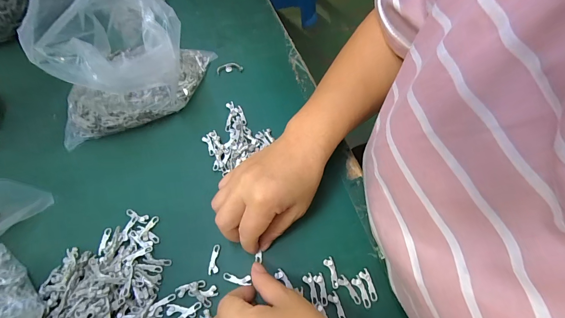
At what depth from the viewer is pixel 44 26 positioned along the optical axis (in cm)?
30.6

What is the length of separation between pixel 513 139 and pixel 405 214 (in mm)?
88

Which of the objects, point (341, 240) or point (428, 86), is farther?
point (341, 240)

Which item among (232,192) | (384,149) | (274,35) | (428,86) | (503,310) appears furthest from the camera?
(274,35)

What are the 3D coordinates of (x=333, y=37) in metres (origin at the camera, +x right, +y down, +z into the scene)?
(0.257, -0.608, 1.446)

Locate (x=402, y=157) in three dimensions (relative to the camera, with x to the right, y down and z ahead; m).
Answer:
(0.087, -0.001, 0.210)

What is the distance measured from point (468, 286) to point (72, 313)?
0.313m

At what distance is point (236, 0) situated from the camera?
0.462 metres

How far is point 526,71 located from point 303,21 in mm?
1398

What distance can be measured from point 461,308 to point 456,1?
0.613 ft

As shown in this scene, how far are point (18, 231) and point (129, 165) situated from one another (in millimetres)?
128

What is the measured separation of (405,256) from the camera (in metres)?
0.215

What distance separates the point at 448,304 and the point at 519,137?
107mm

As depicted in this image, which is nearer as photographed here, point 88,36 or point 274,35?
point 88,36

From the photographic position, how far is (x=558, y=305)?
134 mm

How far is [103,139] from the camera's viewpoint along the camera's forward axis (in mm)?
358

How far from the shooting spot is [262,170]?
258mm

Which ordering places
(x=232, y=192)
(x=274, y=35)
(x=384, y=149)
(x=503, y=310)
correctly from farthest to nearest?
(x=274, y=35), (x=232, y=192), (x=384, y=149), (x=503, y=310)

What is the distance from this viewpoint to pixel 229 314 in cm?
22.1

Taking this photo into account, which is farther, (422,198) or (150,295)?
(150,295)

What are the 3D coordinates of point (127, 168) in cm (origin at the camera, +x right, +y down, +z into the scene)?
(-18.4, 1.2, 34.3)

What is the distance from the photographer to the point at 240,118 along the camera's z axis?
0.363 meters

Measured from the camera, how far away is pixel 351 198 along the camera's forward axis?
31.9 cm
